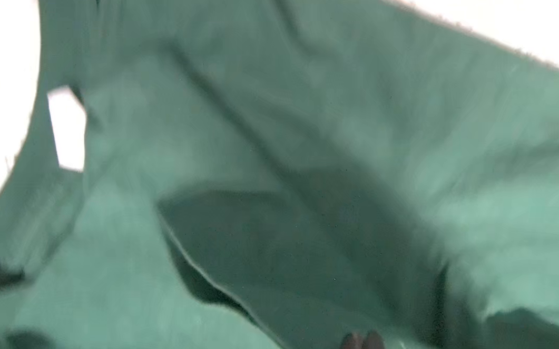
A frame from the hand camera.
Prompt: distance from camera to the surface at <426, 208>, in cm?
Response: 17.6

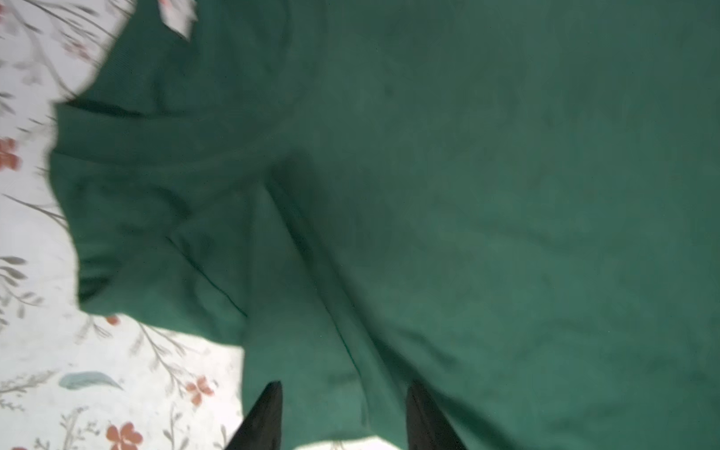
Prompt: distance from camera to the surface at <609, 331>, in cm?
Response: 22.4

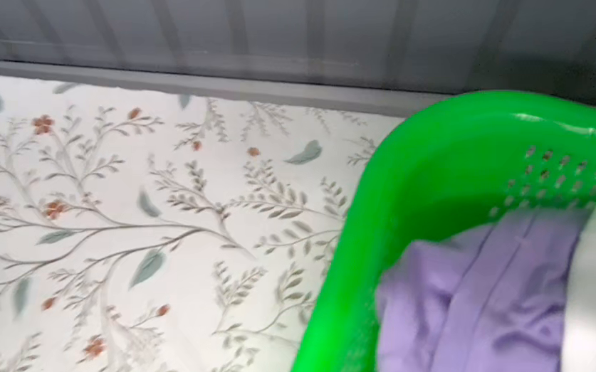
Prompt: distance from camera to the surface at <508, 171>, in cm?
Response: 26.9

